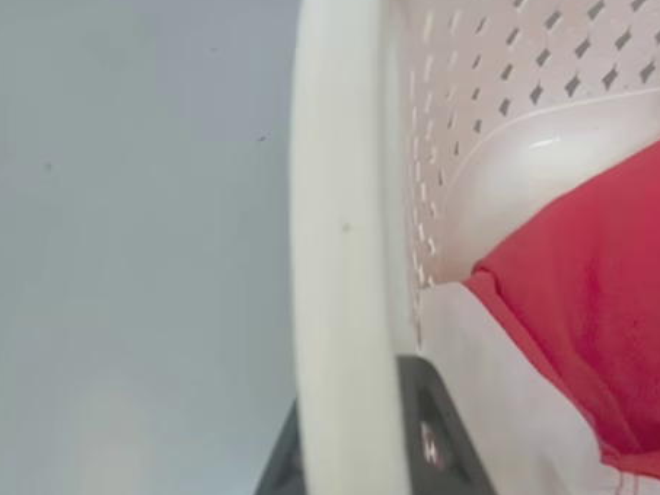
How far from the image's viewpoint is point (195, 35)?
0.448 m

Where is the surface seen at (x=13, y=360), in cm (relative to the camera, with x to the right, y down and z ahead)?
(-17.2, 6.2, 39.8)

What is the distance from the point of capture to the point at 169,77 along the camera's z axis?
1.450ft

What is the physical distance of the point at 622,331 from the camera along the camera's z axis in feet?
0.615

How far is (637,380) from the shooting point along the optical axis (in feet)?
0.607

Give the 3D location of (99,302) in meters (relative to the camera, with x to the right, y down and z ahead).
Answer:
(-0.128, 0.031, 0.407)

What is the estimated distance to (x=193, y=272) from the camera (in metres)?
0.411

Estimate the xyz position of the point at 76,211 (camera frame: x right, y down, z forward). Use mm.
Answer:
(-144, -20, 423)

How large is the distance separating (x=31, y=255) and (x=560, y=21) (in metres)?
0.322

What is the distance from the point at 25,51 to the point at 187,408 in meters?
0.234

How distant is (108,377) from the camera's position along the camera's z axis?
0.394 m

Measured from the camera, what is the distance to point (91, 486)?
37.5 cm

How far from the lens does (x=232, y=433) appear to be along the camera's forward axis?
38.1 cm

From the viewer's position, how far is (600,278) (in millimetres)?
192

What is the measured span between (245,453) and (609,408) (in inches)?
9.29
